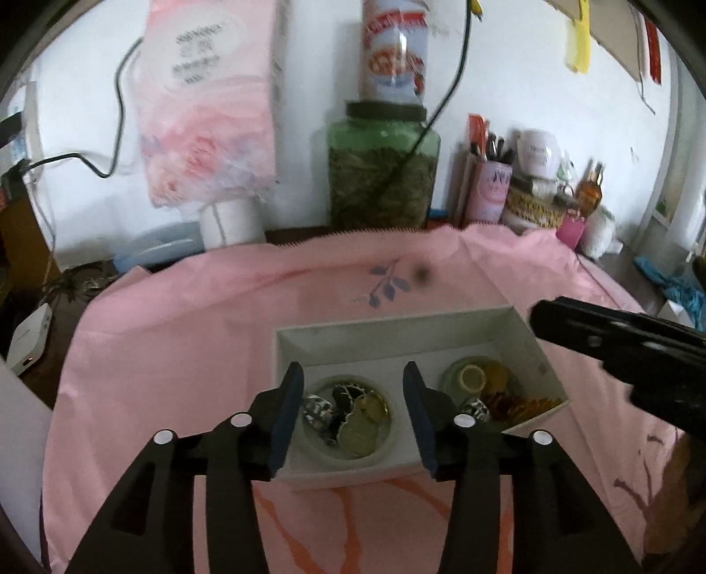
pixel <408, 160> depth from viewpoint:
22.7 centimetres
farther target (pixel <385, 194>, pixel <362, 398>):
pixel <385, 194>
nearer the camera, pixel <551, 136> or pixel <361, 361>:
pixel <361, 361>
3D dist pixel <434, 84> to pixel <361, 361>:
33.2 centimetres
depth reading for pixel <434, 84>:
24.8 centimetres
